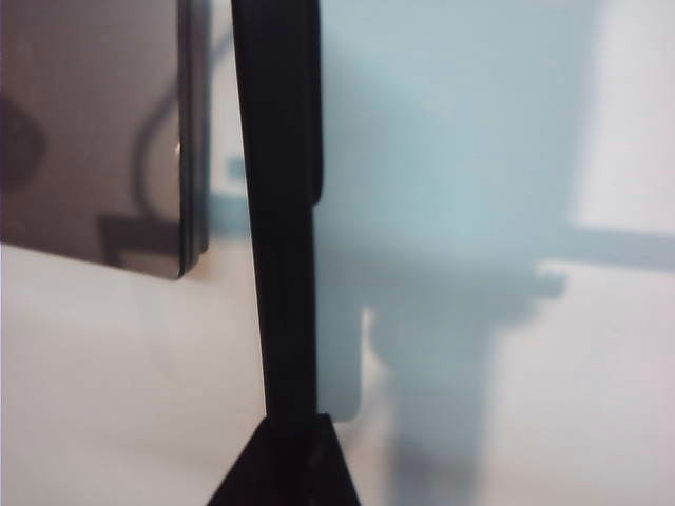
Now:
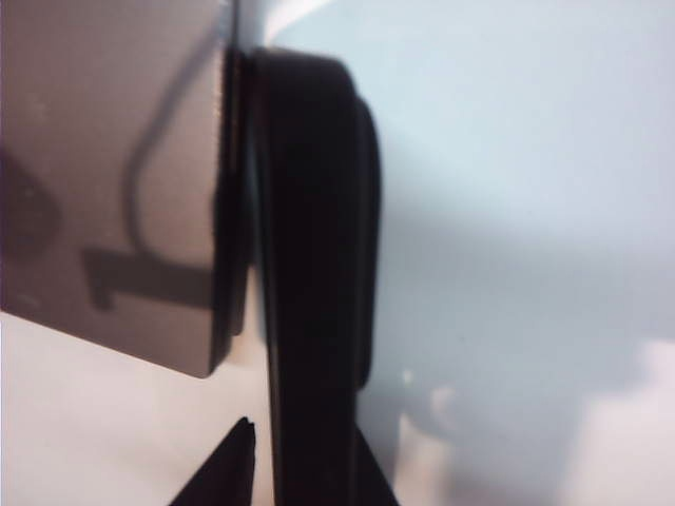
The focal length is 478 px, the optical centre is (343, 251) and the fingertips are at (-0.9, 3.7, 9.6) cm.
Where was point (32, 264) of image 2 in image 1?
[16, 191]
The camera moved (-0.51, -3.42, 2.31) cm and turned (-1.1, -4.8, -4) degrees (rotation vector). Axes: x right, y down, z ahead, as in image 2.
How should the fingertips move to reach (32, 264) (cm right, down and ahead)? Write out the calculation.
Same point in image 1: (16, 191)
Lens distortion: small
Without the rotation = (16, 191) rotated by (1.1, 4.8, 4) degrees = (76, 165)
Shift in y = 165 − 264 = -99 px
Pixels from centre = 165 − 251 = -86 px
Depth = (focal length × move down − pixels from centre × move ahead) / shift = (478 × (-3.42) − (-86) × 2.31) / (-99) = (-1634.76 − (-198.66)) / (-99) = -1436.1 / (-99) = 14.5 cm
Right of the camera = (x − centre x) × depth / focal length = (32 − 343) × 14.5 / 478 = -9.4 cm
Down from the camera = (y − centre y) × depth / focal length = (264 − 251) × 14.5 / 478 = 0.4 cm
From the fingertips = (right, down, depth) − fingertips = (-9.4, 0.4, 14.5) − (-0.9, 3.7, 9.6) = (-8.5, -3.3, 4.9) cm
Between the fingers? no
